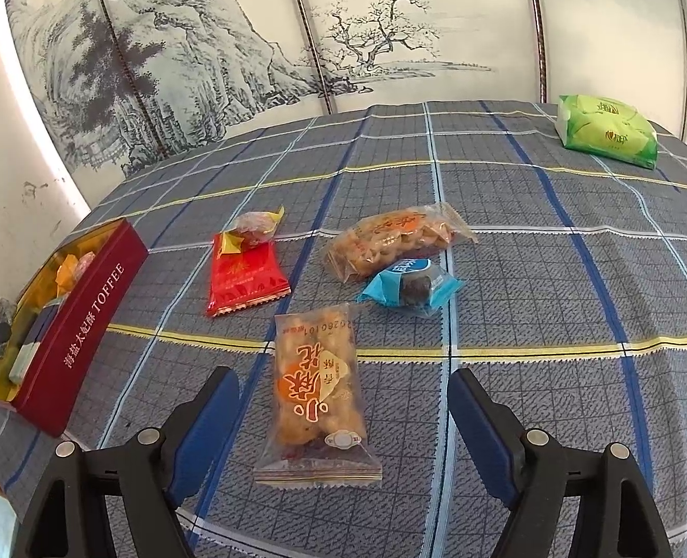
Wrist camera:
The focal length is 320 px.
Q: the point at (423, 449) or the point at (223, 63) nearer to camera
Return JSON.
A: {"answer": "point at (423, 449)"}
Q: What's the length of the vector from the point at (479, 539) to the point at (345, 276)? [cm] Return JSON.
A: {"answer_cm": 16.5}
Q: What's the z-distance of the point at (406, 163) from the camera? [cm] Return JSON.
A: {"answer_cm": 32.0}
